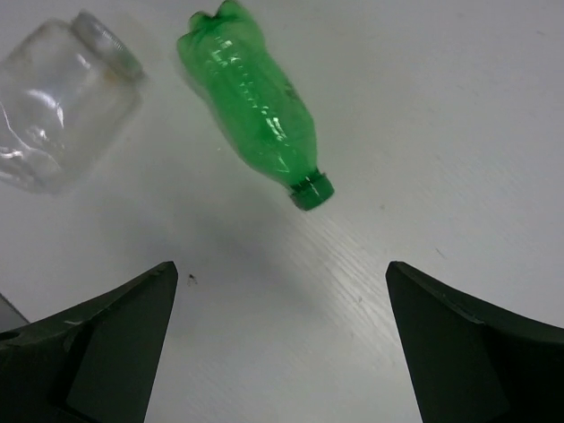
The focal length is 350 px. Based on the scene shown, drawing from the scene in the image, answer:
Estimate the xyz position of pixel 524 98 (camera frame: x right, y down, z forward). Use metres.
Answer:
(0.209, -0.098, 0.300)

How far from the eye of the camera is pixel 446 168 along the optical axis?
294 mm

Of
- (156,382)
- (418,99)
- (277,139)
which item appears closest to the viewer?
(277,139)

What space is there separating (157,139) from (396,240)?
0.215 meters

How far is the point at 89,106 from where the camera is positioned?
0.294 metres

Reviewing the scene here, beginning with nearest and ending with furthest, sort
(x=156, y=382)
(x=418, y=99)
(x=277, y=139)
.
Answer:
(x=277, y=139)
(x=156, y=382)
(x=418, y=99)

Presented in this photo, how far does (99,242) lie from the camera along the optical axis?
0.286 m

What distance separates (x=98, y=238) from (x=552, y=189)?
15.02 inches

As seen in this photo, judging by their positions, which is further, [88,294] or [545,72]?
[545,72]

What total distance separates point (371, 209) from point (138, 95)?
0.217 meters

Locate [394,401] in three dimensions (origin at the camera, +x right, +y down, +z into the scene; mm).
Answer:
(90, 151, 276)

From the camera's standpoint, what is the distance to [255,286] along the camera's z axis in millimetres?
284

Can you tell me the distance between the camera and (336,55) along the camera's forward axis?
0.302m

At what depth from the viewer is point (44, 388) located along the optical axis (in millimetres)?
70

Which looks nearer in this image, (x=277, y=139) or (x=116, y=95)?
(x=277, y=139)

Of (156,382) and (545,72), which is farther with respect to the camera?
(545,72)

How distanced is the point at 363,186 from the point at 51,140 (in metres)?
0.262

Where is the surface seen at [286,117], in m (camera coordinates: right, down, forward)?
(0.004, -0.067, 0.253)

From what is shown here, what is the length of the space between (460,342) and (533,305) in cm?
26.0

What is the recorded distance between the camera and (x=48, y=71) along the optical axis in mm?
270

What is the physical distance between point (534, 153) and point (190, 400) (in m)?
0.350

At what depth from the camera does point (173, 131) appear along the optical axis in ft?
0.965

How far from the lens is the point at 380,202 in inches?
11.45
